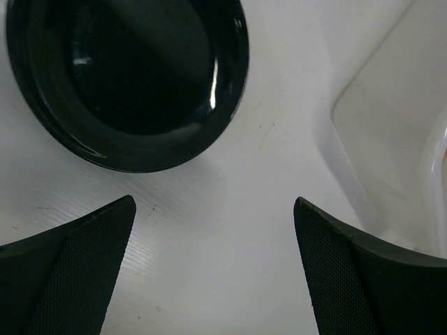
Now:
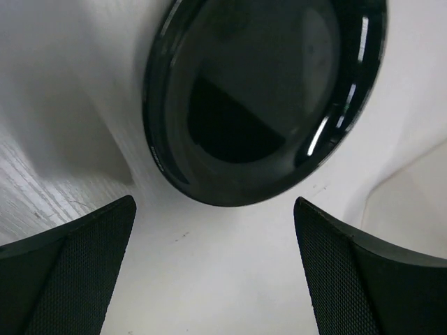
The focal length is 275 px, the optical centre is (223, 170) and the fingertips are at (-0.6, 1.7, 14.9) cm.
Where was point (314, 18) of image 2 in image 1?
out of view
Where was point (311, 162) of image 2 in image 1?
[231, 98]
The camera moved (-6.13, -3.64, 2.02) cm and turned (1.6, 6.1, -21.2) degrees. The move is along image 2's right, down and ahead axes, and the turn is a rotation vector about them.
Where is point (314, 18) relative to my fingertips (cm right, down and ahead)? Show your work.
Same point in image 1: out of view, so can't triangulate
Depth: about 14.1 cm
Right of the camera = (x - centre x) * depth / focal length = (314 - 223) * 14.1 / 275 = 4.7 cm
Down from the camera = (y - centre y) * depth / focal length = (18 - 170) * 14.1 / 275 = -7.8 cm
Offset = (right, down, depth) - fingertips = (4.7, -7.8, 14.1) - (-0.6, 1.7, 14.9) = (5.3, -9.5, -0.8) cm
Between the fingers? no
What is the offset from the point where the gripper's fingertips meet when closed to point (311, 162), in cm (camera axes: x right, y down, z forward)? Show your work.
Same point in image 1: (231, 98)
Lens distortion: small
With the camera's turn undone = (231, 98) rotated by (-1.6, -6.1, 21.2) degrees = (226, 108)
Parallax in x = 226 - 311 = -85 px
Pixels from centre = 226 - 223 = 3 px
Depth = (focal length * move right - pixels from centre * move ahead) / parallax = (275 * (-6.13) - 3 * 2.02) / (-85) = (-1685.75 - 6.06) / (-85) = -1691.81 / (-85) = 19.9 cm
Right of the camera = (x - centre x) * depth / focal length = (311 - 223) * 19.9 / 275 = 6.4 cm
Down from the camera = (y - centre y) * depth / focal length = (162 - 170) * 19.9 / 275 = -0.6 cm
Offset = (right, down, depth) - fingertips = (6.4, -0.6, 19.9) - (-0.6, 1.7, 14.9) = (7.0, -2.3, 5.0) cm
Between the fingers? no
